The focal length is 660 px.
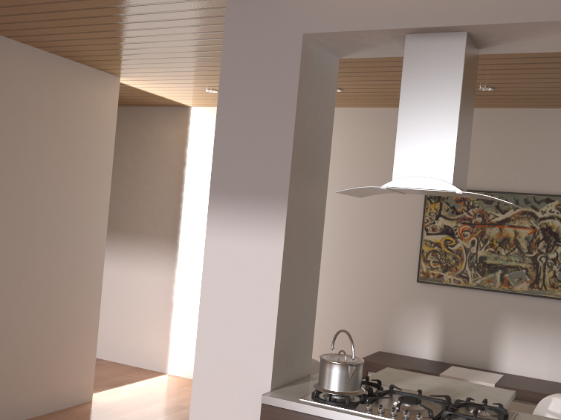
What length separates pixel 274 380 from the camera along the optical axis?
2808mm

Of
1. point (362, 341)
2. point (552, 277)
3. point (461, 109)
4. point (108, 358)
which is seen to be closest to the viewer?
point (461, 109)

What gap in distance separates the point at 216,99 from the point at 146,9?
8.22ft

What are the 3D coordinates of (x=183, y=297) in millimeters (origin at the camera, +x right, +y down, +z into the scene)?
(-964, 873, 6588)

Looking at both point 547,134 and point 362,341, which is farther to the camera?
point 362,341

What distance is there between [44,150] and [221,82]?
2397 mm

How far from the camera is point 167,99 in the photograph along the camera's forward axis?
6363mm

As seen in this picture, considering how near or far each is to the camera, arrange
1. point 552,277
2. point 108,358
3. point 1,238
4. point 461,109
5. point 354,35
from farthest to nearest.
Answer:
point 108,358 > point 552,277 > point 1,238 > point 354,35 > point 461,109

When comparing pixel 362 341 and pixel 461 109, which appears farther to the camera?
pixel 362 341

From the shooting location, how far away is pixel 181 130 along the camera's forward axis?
6716 millimetres

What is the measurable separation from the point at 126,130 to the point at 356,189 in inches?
188

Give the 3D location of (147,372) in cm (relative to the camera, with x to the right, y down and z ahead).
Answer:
(-134, 164, 663)

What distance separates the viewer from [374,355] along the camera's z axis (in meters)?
5.34

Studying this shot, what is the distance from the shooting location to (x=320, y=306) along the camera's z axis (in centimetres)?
589

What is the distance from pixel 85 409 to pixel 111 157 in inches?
80.5

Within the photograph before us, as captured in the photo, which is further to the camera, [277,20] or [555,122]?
[555,122]

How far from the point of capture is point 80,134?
5.19 m

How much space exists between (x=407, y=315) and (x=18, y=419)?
3.13 m

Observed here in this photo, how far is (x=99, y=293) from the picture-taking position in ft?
18.0

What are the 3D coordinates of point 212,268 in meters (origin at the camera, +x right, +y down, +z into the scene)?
(-0.31, 0.27, 2.95)

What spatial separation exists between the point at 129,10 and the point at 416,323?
3.36 m

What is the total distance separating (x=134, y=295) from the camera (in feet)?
22.5

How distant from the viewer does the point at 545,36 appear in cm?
253
